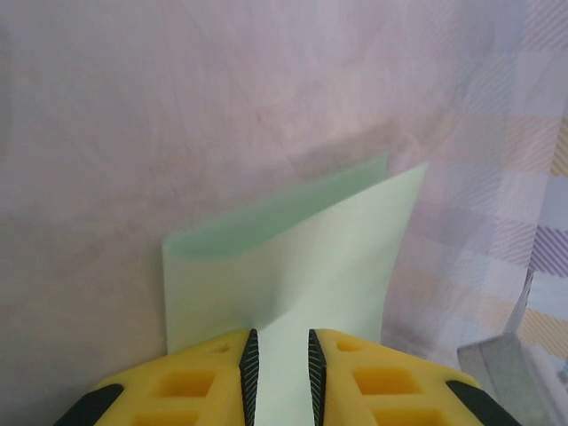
Looking at this photo, is the surface at x=532, y=32 farther from the camera than the sheet at x=302, y=257? (Y/N)
Y
